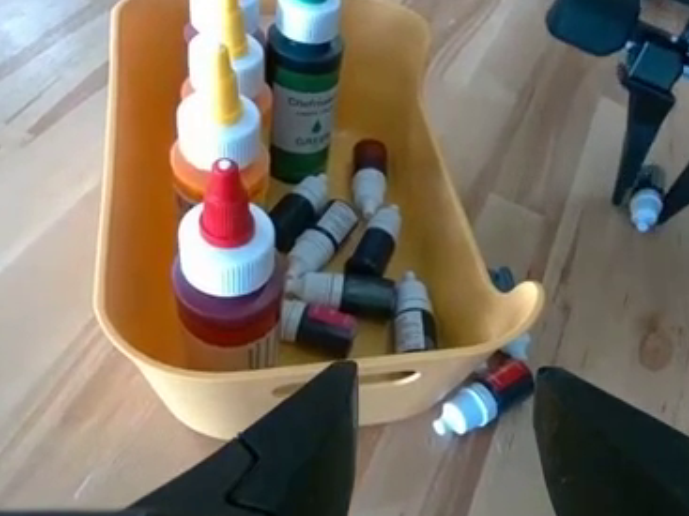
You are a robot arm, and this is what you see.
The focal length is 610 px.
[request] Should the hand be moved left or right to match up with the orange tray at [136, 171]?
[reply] left
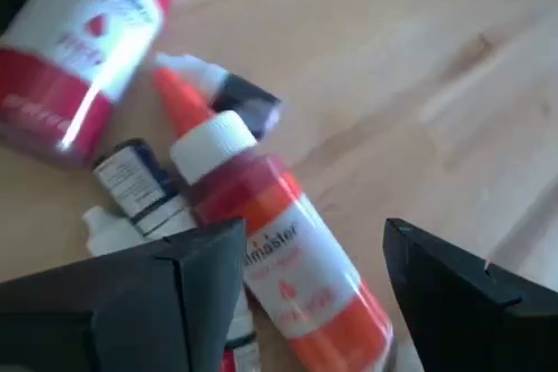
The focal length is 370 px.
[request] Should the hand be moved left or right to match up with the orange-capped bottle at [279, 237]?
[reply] left
